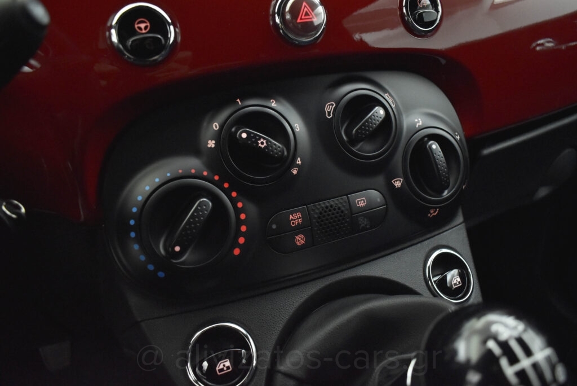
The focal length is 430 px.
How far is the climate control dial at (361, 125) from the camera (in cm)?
28.3
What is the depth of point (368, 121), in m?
0.275
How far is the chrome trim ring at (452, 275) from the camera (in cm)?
31.9
